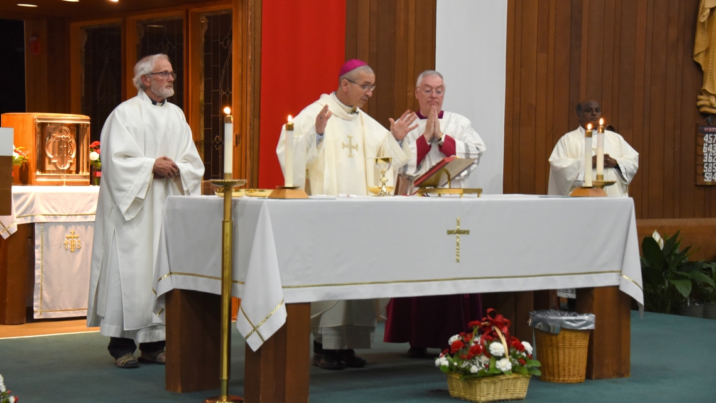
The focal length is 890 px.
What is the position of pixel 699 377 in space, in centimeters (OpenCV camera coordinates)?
(192, 99, 499)

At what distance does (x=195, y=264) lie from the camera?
14.1 feet

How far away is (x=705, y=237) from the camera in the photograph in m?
9.23

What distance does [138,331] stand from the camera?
520cm

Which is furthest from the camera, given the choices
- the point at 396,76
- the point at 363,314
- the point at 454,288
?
the point at 396,76

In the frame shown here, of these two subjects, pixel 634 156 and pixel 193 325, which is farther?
pixel 634 156

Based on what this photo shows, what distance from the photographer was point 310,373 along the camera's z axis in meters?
5.03

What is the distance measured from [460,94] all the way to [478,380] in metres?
4.00

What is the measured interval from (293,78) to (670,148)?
4569mm

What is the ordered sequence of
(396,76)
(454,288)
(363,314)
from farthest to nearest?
(396,76) → (363,314) → (454,288)

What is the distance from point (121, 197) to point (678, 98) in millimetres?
6443

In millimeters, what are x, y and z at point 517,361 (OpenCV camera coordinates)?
(777, 775, 4312)

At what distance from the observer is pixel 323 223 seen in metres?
3.96

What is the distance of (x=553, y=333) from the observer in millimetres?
4691

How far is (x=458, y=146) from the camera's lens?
6.09 metres

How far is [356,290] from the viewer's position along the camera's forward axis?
405 cm

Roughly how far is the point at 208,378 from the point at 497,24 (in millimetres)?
4717

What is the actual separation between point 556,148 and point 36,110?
18.1ft

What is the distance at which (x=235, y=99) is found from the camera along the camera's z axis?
689 centimetres

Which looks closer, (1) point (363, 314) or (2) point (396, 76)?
(1) point (363, 314)

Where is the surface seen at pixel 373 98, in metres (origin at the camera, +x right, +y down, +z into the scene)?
(0.13, -0.86, 7.40)

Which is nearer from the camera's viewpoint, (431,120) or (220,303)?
(220,303)

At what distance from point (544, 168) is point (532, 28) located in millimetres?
1305
